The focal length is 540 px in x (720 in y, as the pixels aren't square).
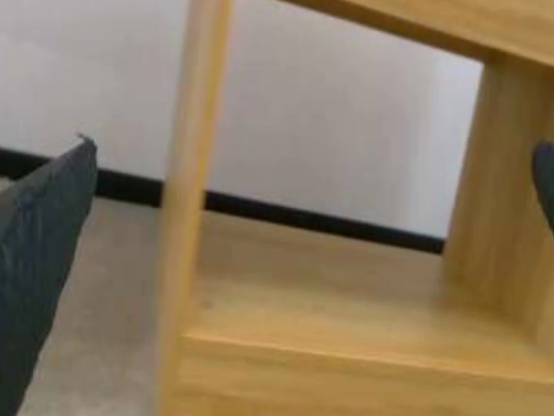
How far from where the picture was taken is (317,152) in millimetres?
1262

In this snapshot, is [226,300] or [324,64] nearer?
[226,300]

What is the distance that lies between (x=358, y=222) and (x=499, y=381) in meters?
0.645

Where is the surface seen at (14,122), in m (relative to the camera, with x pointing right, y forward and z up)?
(-0.553, 1.107, 0.135)

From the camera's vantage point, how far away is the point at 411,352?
68.8 centimetres

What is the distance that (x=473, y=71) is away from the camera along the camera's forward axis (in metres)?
1.306

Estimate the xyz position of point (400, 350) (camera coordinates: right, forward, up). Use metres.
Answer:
(0.155, 0.687, -0.134)

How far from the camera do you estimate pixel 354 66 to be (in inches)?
48.82

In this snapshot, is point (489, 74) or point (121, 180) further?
point (121, 180)

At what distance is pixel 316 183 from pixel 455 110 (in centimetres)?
37.4

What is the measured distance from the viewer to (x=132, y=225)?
1.068 m

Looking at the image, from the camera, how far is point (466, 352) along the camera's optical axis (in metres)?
0.728

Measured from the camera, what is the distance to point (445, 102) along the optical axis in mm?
1307

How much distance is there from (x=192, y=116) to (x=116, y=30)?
2.016ft

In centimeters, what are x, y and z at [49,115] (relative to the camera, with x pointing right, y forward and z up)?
(-48.6, 112.1, 14.7)

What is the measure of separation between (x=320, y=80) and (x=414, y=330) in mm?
600

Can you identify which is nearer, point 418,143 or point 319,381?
point 319,381

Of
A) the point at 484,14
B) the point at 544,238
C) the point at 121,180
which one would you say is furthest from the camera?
the point at 121,180

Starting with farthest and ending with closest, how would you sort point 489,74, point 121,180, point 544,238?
1. point 121,180
2. point 489,74
3. point 544,238

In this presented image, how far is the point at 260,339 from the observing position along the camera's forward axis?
62.3 cm

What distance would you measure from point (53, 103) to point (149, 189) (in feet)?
0.800

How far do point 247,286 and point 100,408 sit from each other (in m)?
0.221

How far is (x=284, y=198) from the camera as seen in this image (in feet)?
4.157
